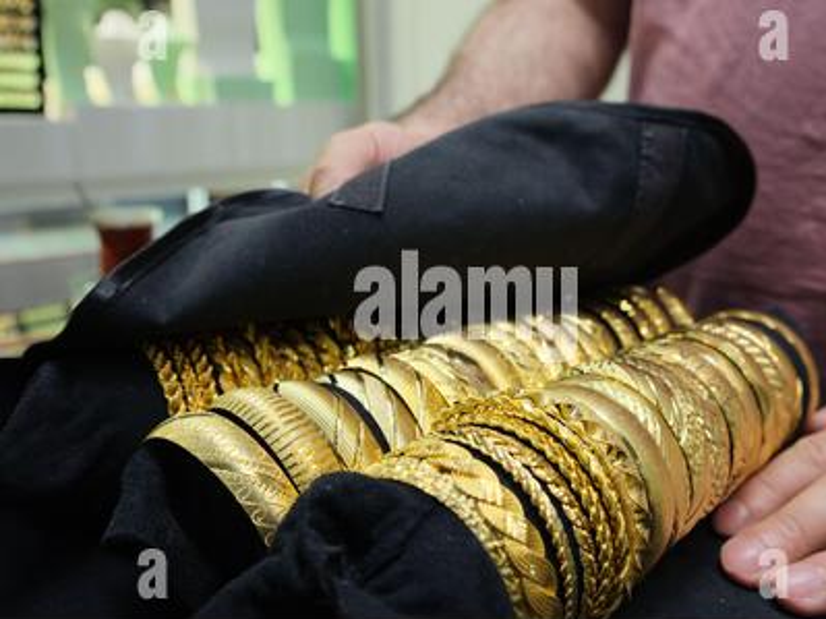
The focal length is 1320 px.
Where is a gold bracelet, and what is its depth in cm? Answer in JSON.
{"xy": [574, 479], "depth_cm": 37.5}
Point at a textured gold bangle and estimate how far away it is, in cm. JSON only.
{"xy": [597, 479], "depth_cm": 37.7}
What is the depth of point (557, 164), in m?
0.479
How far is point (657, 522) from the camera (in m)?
0.388
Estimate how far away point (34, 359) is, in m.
0.436
